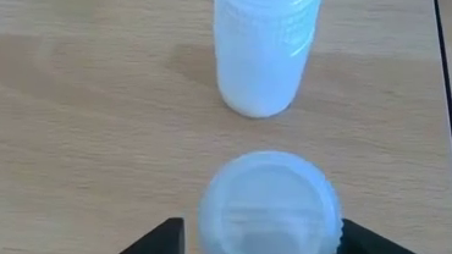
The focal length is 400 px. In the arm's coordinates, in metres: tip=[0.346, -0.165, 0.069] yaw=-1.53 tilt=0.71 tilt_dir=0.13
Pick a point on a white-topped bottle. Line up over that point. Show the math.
White-topped bottle: pixel (271, 227)
Spot straight below the gripper: (264, 228)
Offset right in the image ≈ 0.002 m
Offset up in the image ≈ -0.002 m
Image right, in the arm's axes = (cos(yaw), sin(yaw)) = (cos(-1.53), sin(-1.53)) = (0.041, -0.999)
Image up, in the arm's axes = (-sin(yaw), cos(yaw)) = (0.999, 0.041)
Move = offset right × image right + offset up × image up = 0.002 × (0.041, -0.999) + (-0.002) × (0.999, 0.041) = (-0.002, -0.002) m
New position = tip + move = (0.346, -0.165) + (-0.002, -0.002) = (0.344, -0.167) m
Distance to move = √((-0.002)² + (-0.002)²) = 0.003 m
Lined up before moving (within 0.02 m)? 0.003 < 0.02, so yes
